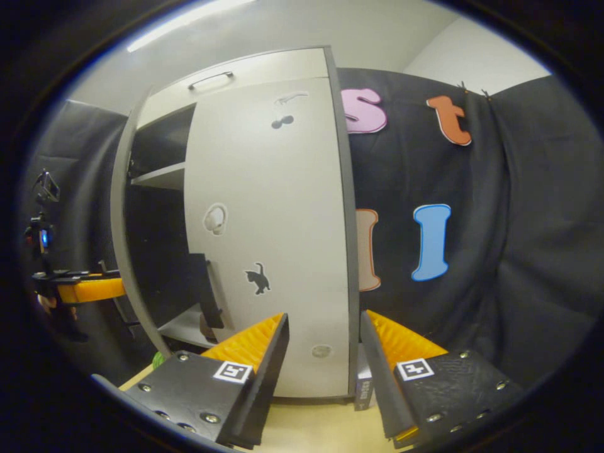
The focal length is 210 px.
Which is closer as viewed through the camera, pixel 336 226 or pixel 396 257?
pixel 336 226

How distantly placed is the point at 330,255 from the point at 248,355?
0.215 m

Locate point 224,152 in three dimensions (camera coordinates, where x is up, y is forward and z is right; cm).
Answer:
(13.3, 29.0, -12.6)

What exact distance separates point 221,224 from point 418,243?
0.568 m

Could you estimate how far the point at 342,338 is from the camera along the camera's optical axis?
296 millimetres

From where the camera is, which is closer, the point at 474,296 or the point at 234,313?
the point at 234,313

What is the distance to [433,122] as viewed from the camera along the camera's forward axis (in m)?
0.513

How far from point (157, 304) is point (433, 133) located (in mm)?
1043

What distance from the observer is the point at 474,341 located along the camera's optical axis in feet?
1.932

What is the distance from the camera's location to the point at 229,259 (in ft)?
0.979

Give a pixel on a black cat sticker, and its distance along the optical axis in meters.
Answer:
(258, 279), 0.296 meters

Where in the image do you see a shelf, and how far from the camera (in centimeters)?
(162, 177), 39.0 centimeters

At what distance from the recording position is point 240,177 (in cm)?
28.9

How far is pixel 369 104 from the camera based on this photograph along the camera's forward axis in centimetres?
53.3

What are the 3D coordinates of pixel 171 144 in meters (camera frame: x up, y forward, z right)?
(0.288, 0.490, -0.415)

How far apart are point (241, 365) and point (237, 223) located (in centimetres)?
24.7

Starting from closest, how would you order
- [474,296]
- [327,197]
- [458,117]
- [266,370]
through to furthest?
1. [266,370]
2. [327,197]
3. [458,117]
4. [474,296]

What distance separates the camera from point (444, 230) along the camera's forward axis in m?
0.554

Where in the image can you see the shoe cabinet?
(253,66)

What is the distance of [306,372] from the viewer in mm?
310
